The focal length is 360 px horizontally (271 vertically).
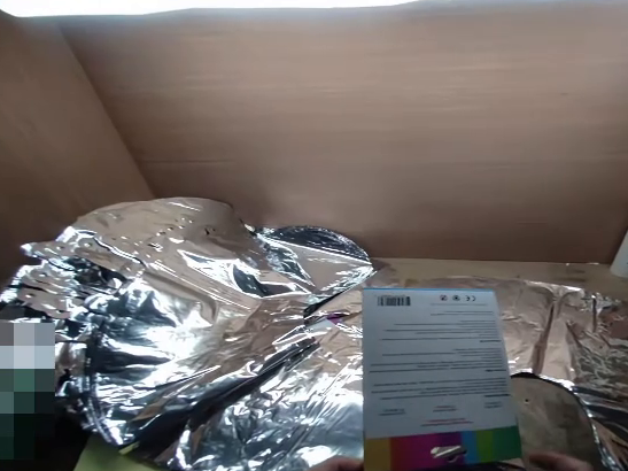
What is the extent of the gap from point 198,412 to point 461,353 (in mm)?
362

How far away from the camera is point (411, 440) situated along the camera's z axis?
0.255 metres

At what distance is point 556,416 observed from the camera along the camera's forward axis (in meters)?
0.349

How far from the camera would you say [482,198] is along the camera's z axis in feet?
2.245

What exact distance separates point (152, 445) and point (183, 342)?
17.2 centimetres

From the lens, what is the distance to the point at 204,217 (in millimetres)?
789

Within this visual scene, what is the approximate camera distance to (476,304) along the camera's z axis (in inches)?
12.76

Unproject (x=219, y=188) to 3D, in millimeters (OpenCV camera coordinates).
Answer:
(-178, -120, 845)

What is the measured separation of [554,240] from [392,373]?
602 mm

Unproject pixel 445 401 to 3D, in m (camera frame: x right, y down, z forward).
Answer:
(0.108, 0.186, 0.267)

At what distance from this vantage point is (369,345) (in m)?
0.301

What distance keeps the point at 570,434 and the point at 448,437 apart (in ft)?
0.711

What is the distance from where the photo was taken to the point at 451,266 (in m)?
0.724

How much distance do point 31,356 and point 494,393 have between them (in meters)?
0.487

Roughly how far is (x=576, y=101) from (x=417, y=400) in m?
0.660

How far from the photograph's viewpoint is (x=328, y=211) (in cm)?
80.8

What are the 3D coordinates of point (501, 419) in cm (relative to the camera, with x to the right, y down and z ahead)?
(15.8, 21.0, 25.8)

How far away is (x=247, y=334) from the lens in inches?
23.43
